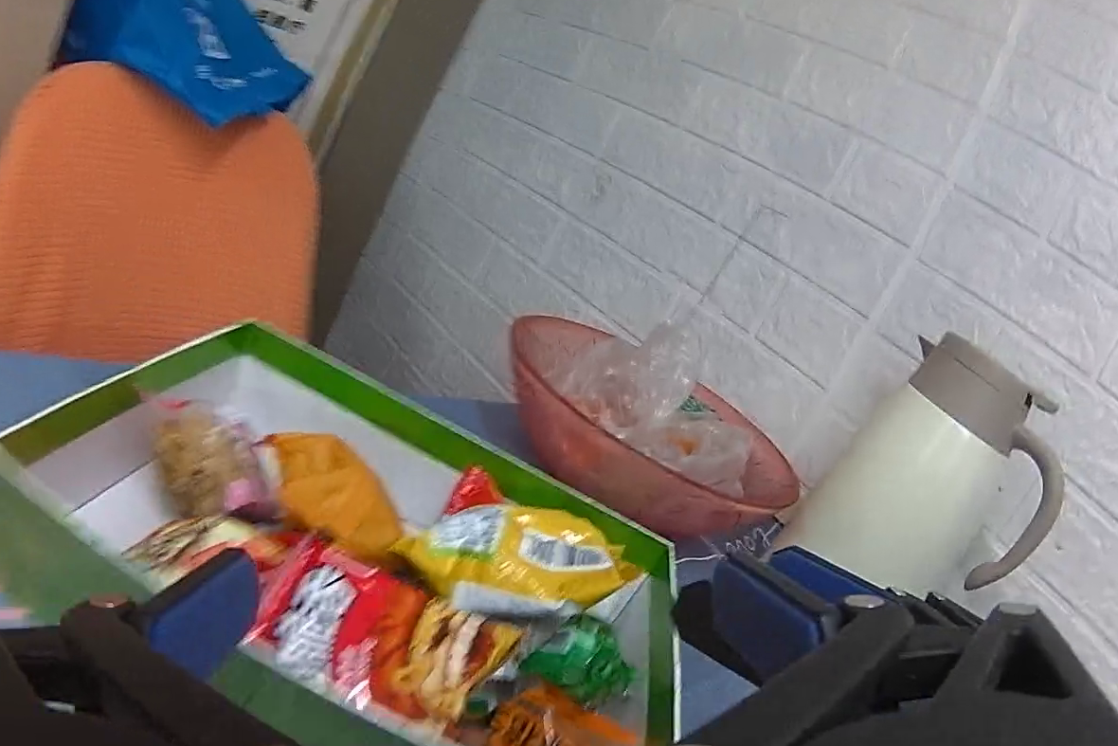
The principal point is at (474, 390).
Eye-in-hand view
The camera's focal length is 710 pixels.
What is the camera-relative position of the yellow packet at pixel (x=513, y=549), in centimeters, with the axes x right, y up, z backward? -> [1.0, -6.8, -29.7]
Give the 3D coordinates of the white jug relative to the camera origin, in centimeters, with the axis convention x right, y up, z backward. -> [26.9, -8.3, -40.7]
